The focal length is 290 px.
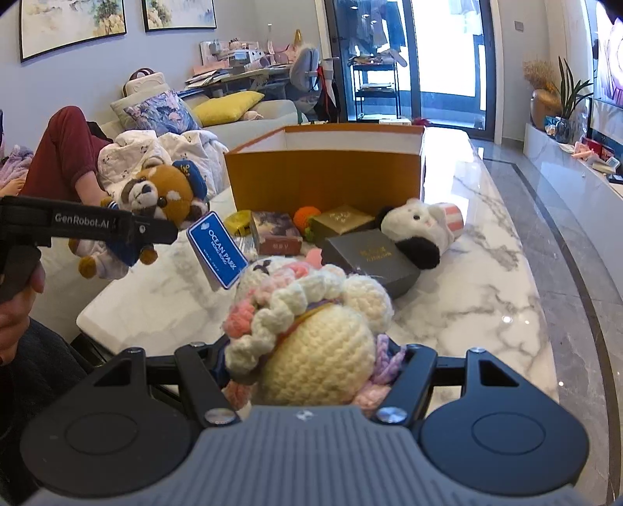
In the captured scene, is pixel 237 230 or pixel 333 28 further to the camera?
pixel 333 28

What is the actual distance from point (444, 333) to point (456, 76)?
3.15 metres

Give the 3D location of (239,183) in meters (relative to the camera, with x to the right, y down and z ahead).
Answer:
(-0.112, -0.131, 0.453)

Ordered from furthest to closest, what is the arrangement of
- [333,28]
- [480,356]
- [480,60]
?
[333,28] > [480,60] > [480,356]

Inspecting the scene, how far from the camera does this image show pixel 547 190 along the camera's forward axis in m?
1.40

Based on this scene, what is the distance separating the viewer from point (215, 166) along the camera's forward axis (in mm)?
1068

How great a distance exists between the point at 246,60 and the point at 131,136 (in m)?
1.76

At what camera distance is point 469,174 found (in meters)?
0.57

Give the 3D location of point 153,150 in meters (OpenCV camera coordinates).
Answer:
(-0.538, -0.397, 0.862)

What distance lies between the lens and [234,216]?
0.47 meters

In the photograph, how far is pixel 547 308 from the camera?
71.5cm

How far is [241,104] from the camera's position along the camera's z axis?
1.61 meters

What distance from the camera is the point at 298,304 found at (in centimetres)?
10.2

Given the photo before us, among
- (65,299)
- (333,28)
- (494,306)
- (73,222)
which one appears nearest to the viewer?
(73,222)

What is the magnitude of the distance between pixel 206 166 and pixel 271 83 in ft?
4.62

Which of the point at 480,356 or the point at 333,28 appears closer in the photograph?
the point at 480,356

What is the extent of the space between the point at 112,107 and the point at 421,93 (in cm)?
276.9

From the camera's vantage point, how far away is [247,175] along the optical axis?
1.437 ft

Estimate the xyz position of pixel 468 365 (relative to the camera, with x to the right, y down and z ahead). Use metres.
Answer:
(0.049, 0.031, 0.075)

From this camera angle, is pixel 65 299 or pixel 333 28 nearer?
pixel 65 299

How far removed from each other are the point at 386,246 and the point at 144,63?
2.15 meters

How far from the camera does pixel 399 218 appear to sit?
31.3cm

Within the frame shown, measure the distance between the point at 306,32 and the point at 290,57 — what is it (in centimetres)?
36.4
